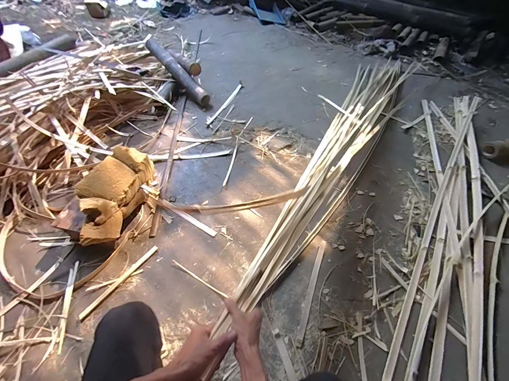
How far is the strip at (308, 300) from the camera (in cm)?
76.0
